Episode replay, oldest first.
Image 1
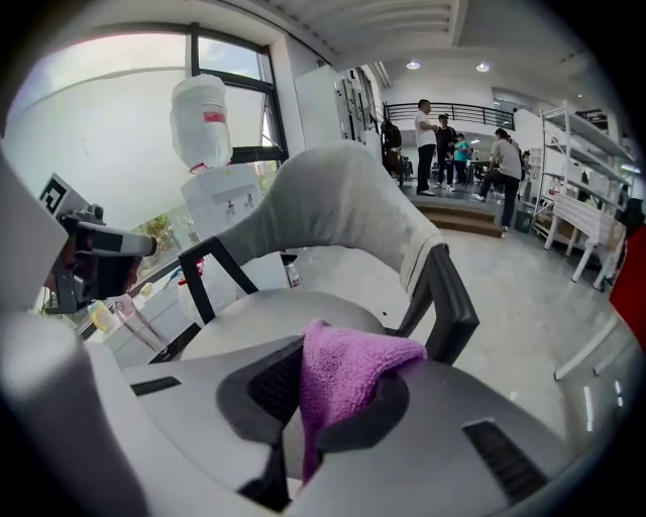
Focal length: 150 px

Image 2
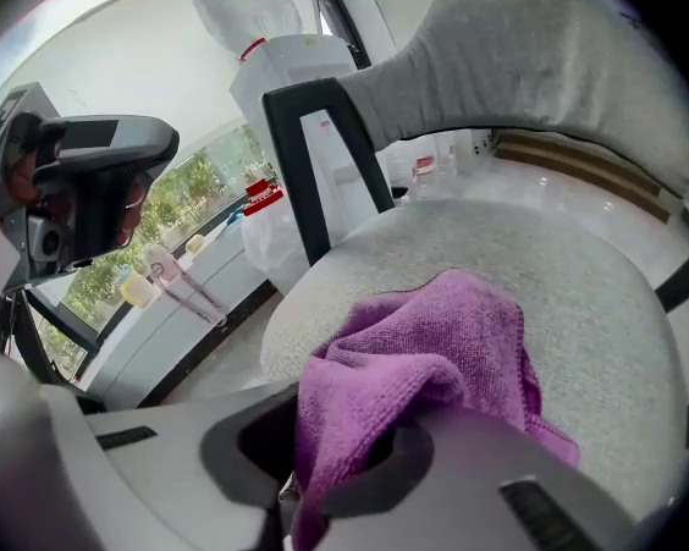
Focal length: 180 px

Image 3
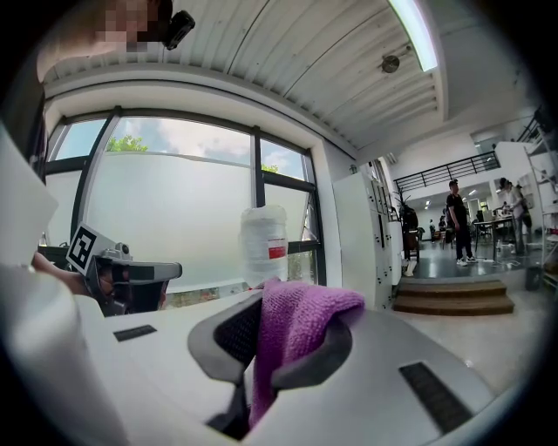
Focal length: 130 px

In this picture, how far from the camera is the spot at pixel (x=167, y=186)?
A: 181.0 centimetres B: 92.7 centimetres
B

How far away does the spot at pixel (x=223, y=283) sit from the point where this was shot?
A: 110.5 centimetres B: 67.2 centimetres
A

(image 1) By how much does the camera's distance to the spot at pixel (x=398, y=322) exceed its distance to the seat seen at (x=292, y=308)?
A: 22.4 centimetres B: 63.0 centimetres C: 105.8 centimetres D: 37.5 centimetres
D

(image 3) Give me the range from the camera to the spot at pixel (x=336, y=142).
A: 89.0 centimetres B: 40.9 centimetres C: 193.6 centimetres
C

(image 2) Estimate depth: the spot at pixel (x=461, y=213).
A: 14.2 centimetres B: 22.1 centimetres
B

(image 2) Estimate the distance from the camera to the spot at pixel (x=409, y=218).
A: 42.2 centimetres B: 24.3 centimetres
B

